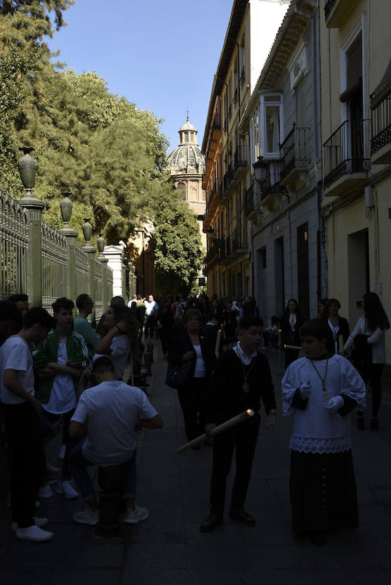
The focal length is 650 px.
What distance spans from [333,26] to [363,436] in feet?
28.5

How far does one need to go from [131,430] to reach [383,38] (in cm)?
859

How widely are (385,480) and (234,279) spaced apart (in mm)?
29537

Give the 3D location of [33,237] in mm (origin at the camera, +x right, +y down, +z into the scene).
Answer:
(-2029, -686, 8097)

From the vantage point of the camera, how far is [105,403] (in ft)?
14.8

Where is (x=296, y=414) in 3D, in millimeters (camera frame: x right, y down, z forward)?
(729, 887, 4734)

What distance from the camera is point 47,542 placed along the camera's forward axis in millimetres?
4527

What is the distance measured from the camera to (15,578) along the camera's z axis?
3.94m

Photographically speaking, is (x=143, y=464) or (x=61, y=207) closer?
(x=143, y=464)

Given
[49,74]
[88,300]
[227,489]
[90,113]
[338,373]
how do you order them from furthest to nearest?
[90,113] → [49,74] → [88,300] → [227,489] → [338,373]

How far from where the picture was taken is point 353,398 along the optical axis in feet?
14.9

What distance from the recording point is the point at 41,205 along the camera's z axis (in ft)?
26.7

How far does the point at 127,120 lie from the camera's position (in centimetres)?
3495

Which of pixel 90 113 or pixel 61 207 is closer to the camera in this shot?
pixel 61 207

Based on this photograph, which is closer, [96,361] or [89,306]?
[96,361]

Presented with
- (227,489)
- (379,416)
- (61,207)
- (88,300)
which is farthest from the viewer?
(61,207)

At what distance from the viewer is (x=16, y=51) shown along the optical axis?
20553mm

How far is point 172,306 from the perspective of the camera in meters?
28.2

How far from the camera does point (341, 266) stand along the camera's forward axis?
13.7 meters

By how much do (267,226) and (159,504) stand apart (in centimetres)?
1781

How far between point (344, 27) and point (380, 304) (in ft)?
22.5

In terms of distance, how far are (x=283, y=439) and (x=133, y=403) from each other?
3786 mm

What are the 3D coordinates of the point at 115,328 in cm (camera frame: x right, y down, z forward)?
(-74, 33, 601)
